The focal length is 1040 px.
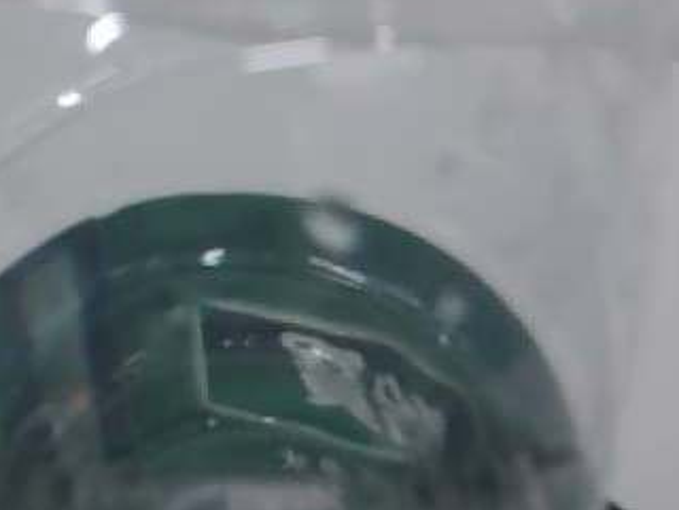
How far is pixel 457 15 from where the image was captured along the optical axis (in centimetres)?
39.4

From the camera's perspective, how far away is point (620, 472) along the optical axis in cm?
24.7

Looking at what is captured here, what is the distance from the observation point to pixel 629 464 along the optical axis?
24.8 centimetres

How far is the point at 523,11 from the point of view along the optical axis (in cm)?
39.7

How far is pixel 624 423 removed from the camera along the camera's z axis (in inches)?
10.18
